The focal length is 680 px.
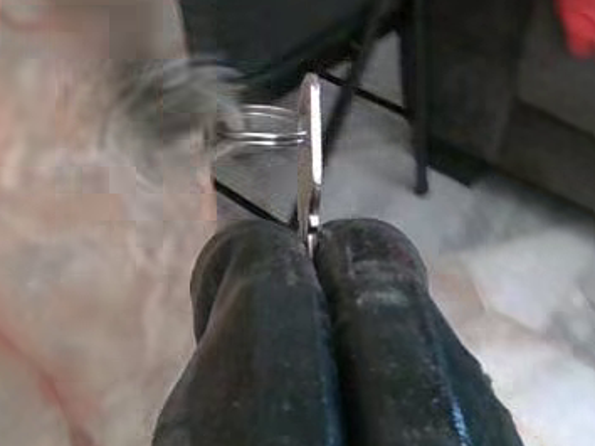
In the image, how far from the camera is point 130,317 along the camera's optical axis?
411 mm

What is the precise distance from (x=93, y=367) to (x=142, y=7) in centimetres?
21.3

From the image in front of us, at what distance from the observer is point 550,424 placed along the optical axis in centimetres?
85.3

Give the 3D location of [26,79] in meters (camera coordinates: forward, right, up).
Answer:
(0.289, -0.119, 0.062)

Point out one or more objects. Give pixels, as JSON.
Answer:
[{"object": "silver key ring", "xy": [310, 145]}]

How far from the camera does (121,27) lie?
1.050ft

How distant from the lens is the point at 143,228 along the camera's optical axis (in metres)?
0.388

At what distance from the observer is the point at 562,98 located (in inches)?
34.66

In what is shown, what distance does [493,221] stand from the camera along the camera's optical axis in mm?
1074

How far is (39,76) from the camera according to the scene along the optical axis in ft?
0.965

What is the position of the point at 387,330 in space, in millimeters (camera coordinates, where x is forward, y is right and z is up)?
(65, 8, -10)

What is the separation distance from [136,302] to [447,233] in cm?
72.9

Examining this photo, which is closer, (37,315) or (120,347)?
(37,315)

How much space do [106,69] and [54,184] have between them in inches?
2.40

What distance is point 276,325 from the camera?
0.065m

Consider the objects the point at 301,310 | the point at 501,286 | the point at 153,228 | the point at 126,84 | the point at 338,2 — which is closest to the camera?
the point at 301,310

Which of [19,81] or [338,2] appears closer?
[19,81]
